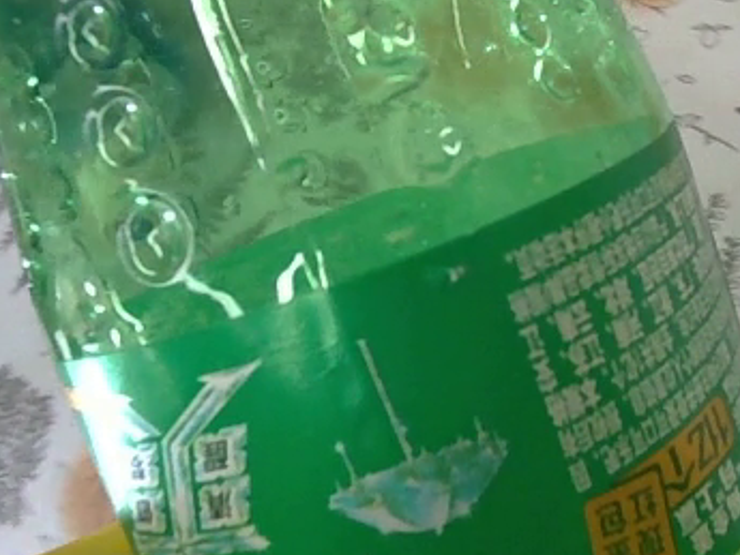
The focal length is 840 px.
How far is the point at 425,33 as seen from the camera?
5.6cm

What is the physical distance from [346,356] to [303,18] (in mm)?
23

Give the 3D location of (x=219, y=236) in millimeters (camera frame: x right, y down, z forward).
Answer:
(-10, -3, 57)

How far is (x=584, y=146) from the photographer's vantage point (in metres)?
0.056

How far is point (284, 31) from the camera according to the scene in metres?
0.058

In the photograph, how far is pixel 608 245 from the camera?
0.055m

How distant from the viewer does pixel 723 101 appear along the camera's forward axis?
22.0cm

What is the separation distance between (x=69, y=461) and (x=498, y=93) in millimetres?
281

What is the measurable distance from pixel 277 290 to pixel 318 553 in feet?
0.057

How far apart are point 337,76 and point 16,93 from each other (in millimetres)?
26

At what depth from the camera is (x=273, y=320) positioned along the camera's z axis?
0.178ft

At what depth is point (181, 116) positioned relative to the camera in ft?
0.196

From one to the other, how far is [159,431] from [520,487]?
24 millimetres

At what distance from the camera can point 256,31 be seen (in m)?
0.058

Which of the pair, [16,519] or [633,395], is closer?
[633,395]

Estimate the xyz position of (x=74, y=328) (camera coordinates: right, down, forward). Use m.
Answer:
(-0.021, 0.004, 0.063)

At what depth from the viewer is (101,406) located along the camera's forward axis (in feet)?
0.202

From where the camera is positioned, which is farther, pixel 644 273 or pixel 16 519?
pixel 16 519

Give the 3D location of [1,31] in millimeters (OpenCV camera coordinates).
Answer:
(-28, -19, 65)

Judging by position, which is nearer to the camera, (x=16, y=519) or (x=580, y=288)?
(x=580, y=288)

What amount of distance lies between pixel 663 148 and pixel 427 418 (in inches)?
1.07
